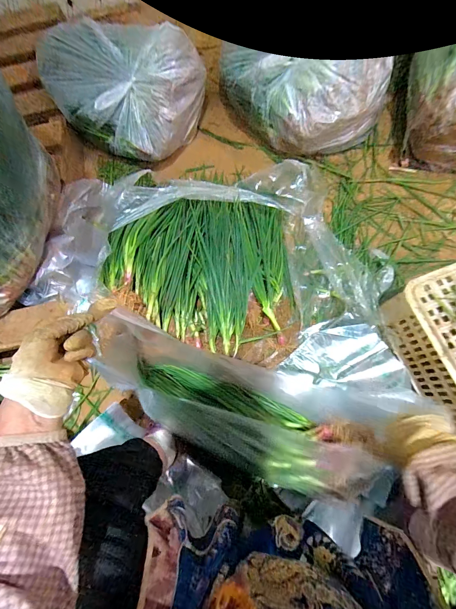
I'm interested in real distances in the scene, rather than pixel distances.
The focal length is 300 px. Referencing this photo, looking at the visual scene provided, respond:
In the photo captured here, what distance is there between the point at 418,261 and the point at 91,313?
0.770 meters

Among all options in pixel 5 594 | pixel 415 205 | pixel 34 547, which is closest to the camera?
pixel 5 594

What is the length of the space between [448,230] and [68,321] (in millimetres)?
902

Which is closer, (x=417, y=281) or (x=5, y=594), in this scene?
(x=5, y=594)

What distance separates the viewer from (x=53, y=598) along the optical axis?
24.3cm

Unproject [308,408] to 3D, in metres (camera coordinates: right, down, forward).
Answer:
(0.170, 0.218, 0.629)

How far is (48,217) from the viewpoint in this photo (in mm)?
717

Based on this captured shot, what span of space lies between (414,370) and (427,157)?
56.3 centimetres

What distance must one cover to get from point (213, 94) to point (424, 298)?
89.3 cm

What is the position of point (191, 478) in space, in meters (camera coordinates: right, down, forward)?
(-0.072, 0.346, 0.596)

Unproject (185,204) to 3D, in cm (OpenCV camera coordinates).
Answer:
(-10.1, -23.5, 70.6)

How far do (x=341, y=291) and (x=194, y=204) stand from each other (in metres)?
0.396

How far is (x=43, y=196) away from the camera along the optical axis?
67.6 cm

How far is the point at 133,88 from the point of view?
2.540ft

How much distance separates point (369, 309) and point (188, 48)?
0.808 metres

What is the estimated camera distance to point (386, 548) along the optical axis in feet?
1.428

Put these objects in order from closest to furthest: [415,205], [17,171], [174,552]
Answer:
[174,552]
[17,171]
[415,205]

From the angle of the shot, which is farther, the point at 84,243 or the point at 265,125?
the point at 265,125

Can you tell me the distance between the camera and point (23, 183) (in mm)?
589

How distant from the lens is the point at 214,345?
0.684m

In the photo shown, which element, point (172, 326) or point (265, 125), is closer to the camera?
point (172, 326)

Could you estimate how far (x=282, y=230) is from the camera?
815 mm

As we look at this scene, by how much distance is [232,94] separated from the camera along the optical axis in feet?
2.833
